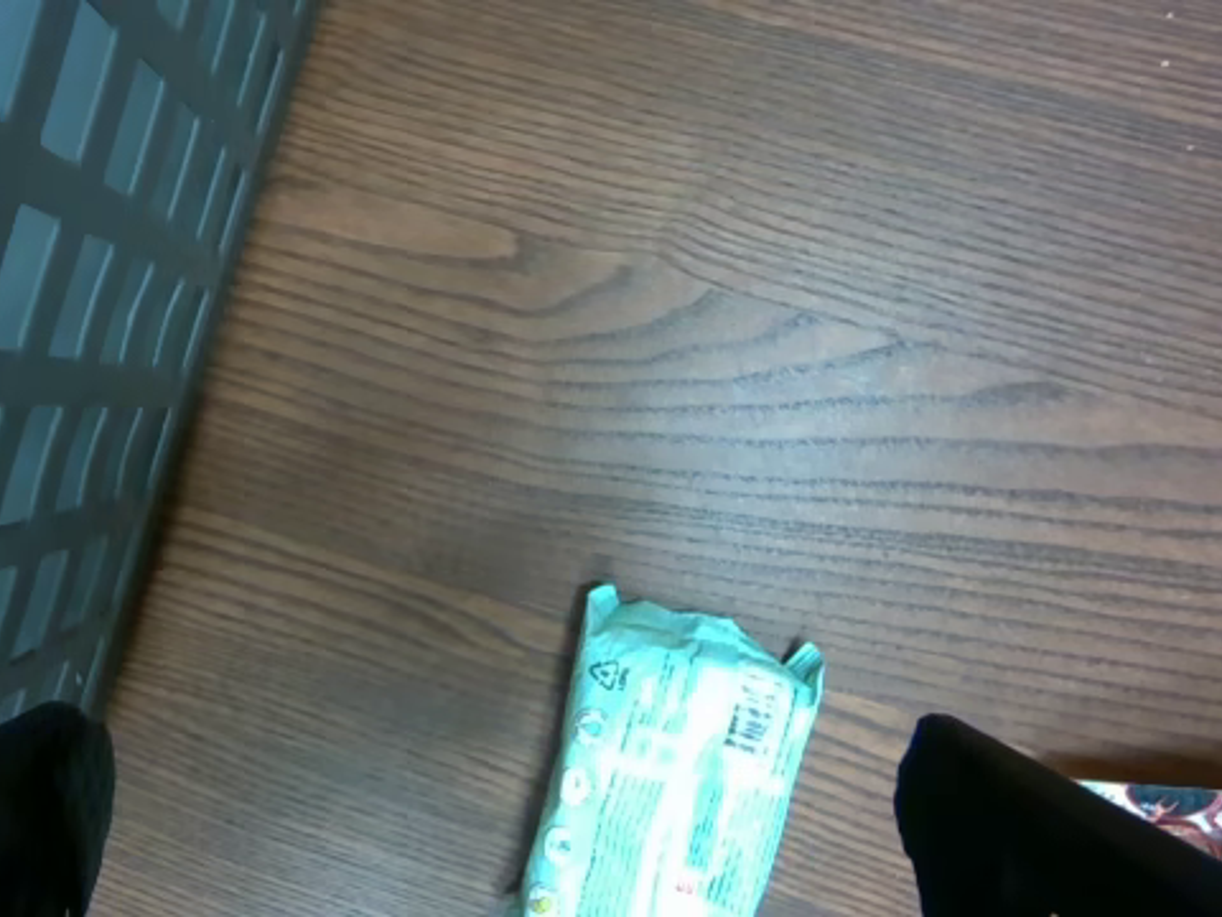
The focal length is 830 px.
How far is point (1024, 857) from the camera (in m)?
0.074
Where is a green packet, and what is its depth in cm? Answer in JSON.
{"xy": [688, 709], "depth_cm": 25.8}
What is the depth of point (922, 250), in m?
0.272
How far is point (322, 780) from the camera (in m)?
0.292
